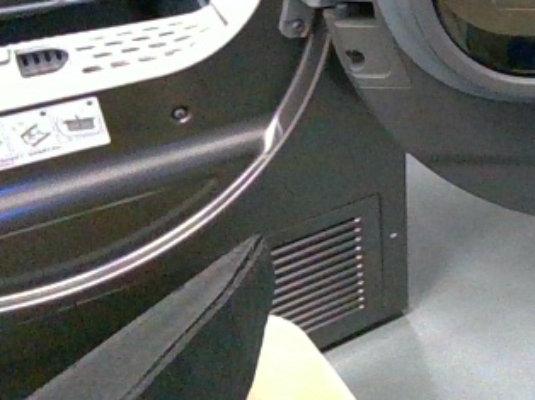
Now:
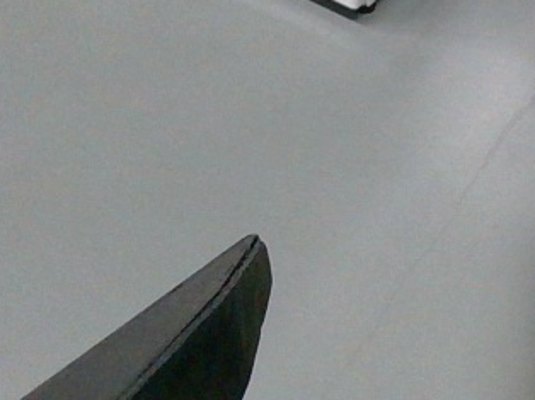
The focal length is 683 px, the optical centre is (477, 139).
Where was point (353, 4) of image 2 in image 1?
hidden
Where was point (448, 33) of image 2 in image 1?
hidden
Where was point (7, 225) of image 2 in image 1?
out of view
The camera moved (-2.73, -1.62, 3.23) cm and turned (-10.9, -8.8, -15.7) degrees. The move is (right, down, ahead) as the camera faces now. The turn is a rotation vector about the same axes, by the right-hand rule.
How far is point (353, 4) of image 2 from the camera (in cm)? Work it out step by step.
Same point in image 1: hidden, so can't triangulate
Depth by eye ≈ 92.7 cm
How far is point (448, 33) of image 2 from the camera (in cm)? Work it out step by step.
Same point in image 1: hidden, so can't triangulate
Depth by eye ≈ 97.2 cm
